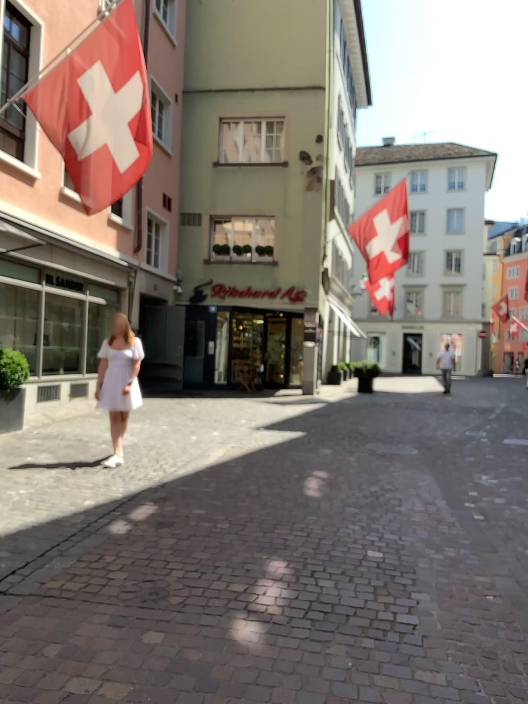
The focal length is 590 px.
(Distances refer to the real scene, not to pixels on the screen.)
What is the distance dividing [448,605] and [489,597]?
1.09 feet

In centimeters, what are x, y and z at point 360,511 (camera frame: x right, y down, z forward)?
(79, 134, 488)

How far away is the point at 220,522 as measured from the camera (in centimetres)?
447

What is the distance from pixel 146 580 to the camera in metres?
3.35

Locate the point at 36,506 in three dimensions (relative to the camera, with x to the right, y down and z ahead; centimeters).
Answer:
(-182, 123, 466)

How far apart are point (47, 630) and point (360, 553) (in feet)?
6.70

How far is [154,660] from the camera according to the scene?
2498 millimetres

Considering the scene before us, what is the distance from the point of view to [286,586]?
334 cm

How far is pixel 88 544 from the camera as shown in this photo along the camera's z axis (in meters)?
3.91

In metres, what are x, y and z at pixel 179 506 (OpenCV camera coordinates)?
(-0.71, 1.28, 4.84)

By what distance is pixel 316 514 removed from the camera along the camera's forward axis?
476 centimetres

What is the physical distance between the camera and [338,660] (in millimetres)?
2547

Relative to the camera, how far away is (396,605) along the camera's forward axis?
3148 millimetres

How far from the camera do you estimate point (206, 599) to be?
3.11 metres
